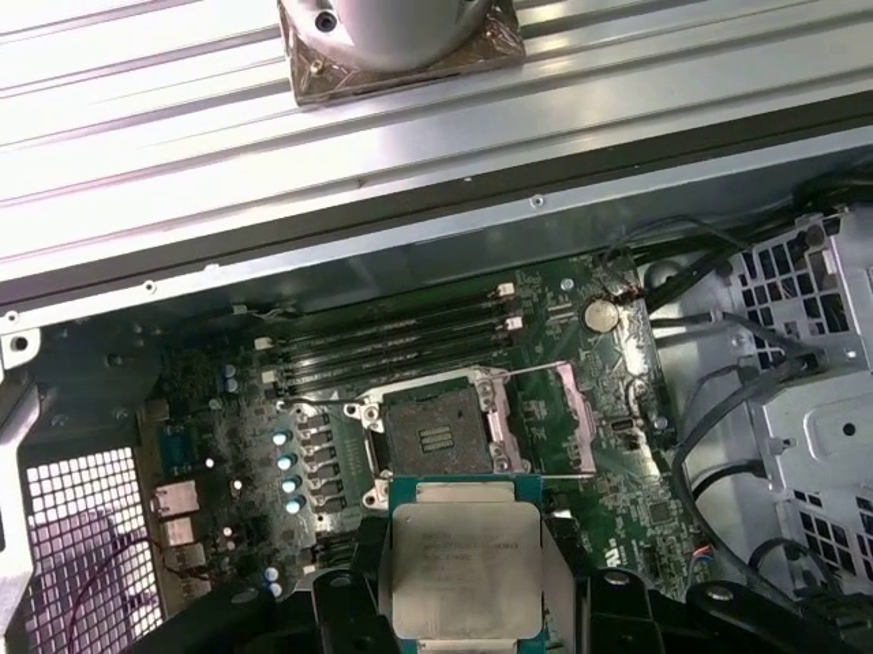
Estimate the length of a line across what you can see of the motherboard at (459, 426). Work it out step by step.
Physical span ≈ 31.3 cm
Opposite edges: (152, 427), (673, 426)
Apparent span = √((673 − 152)² + (427 − 426)²) = 521 px
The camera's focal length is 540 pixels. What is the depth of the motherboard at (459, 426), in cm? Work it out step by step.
Depth = focal length × physical span ÷ apparent span = 540 × 31.3 ÷ 521 = 32.4 cm
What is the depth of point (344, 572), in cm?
11.6
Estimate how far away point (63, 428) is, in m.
0.230
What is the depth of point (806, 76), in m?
0.354
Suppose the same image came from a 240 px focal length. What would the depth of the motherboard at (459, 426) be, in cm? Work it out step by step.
Depth = focal length × physical span ÷ apparent span = 240 × 31.3 ÷ 521 = 14.4 cm
